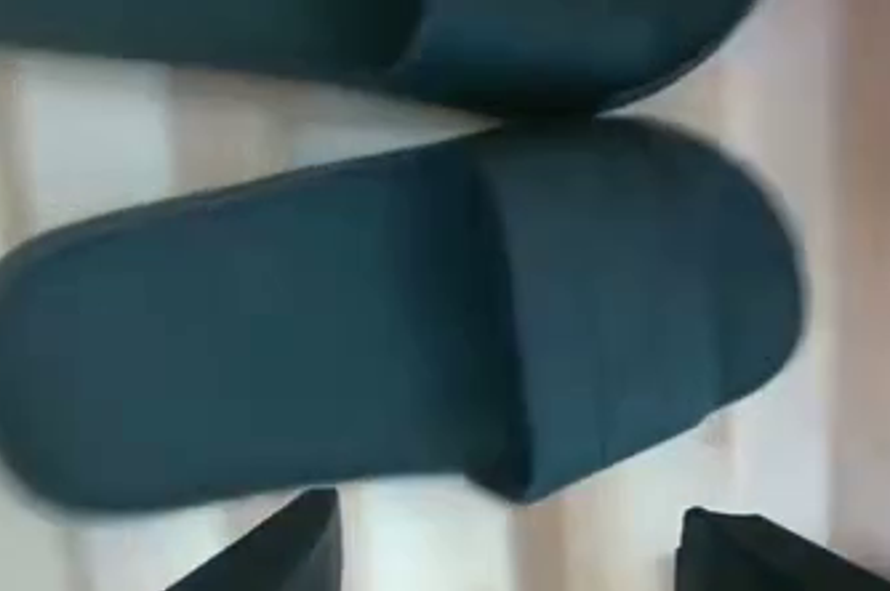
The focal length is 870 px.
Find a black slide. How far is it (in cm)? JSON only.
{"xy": [483, 304], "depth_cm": 22.0}
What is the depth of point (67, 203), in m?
0.227
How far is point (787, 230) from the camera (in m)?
0.268
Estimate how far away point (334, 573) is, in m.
0.098
